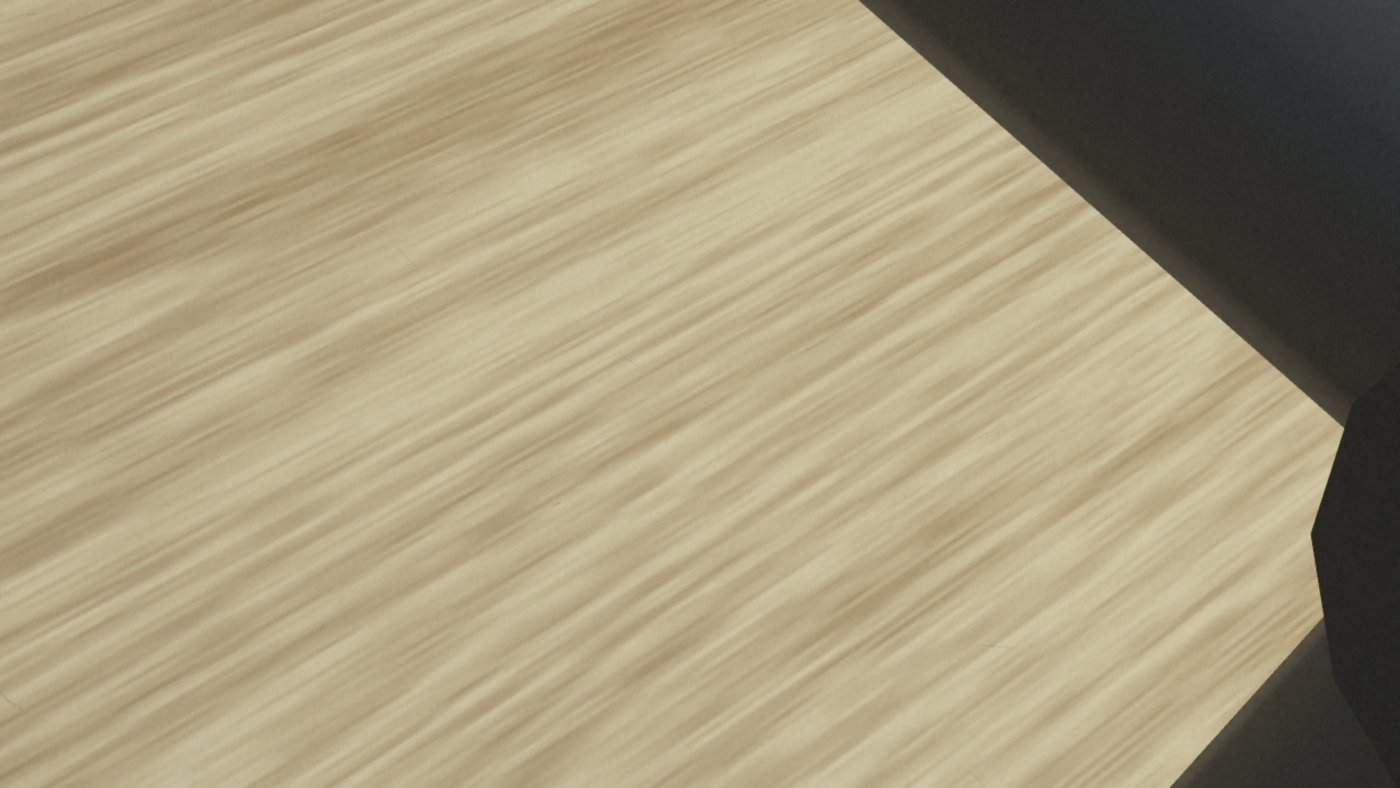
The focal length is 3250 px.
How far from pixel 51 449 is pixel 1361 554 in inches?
17.82

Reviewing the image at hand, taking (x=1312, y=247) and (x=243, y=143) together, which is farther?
(x=243, y=143)

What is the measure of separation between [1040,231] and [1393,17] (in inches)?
21.28

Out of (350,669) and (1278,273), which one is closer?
(1278,273)

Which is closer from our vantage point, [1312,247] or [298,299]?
[1312,247]

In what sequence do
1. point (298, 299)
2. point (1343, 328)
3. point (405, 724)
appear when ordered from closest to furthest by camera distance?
point (1343, 328), point (405, 724), point (298, 299)

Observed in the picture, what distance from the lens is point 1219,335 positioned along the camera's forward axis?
2.917 ft

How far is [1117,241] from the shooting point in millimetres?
904

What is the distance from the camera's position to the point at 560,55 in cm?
88.7

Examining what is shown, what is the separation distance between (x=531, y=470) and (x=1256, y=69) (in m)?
0.43

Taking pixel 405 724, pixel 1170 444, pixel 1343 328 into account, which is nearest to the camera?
pixel 1343 328

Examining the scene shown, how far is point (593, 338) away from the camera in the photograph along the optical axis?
31.96 inches

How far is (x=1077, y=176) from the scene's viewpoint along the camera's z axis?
0.40m

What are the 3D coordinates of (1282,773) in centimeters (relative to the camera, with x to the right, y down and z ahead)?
(6.8, 4.4, 37.7)

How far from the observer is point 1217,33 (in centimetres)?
36.8

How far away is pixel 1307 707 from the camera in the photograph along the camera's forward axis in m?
0.38

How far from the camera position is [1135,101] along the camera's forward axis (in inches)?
14.83

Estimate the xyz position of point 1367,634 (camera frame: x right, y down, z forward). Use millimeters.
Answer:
(69, 25, 337)

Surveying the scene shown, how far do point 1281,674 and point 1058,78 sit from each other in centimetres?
7.7

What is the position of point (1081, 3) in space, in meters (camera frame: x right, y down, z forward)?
(0.045, -0.046, 0.383)

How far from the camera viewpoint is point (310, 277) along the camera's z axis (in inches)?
31.35

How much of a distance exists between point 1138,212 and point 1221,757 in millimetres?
68

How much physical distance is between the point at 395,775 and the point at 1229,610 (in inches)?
9.10
